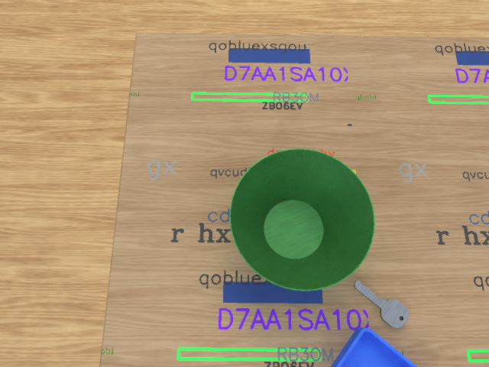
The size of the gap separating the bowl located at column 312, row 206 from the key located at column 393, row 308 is 39mm.
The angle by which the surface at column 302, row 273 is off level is 60 deg.
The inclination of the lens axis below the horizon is 72 deg.
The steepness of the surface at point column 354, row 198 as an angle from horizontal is 62 deg.
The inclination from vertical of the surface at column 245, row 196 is 29 deg.
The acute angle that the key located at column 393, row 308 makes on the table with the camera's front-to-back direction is 52 deg.
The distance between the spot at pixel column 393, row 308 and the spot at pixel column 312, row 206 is 120mm.
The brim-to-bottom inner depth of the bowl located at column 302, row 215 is 56mm.
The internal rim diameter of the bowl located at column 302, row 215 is 123mm.
